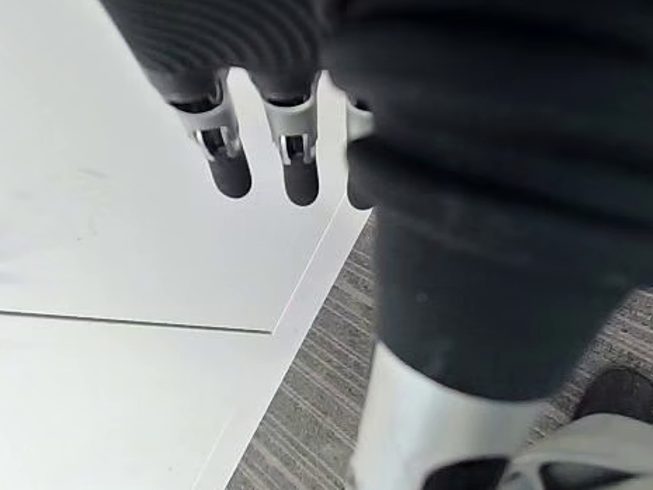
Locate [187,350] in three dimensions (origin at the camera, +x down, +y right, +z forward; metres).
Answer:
(0.121, -0.159, 0.502)

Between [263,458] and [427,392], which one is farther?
[263,458]

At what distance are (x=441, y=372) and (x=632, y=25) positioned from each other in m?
0.050

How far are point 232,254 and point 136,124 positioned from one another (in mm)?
187

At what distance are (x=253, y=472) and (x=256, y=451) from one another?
0.108 feet

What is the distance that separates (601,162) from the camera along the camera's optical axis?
0.160ft

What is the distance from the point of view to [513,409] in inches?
2.46

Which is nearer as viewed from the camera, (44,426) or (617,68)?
(617,68)

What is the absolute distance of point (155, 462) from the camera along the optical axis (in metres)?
0.547

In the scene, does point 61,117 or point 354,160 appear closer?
point 354,160

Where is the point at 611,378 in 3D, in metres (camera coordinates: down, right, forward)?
(0.152, 0.325, 0.459)

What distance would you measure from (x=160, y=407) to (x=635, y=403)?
1.749ft

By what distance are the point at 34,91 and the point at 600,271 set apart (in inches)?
12.47

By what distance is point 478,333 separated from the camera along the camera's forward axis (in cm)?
6.0

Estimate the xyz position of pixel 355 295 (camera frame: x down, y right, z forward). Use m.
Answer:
(0.078, 0.046, 0.650)

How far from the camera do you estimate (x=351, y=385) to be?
63.0cm

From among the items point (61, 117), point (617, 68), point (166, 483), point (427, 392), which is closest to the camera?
point (617, 68)

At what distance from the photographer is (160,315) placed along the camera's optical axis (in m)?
0.446

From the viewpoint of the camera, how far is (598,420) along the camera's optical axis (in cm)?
27.7

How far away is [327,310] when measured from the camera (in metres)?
0.671

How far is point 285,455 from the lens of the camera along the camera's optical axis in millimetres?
668

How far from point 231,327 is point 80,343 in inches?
7.20

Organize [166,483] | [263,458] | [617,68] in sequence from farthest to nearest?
[263,458] > [166,483] > [617,68]
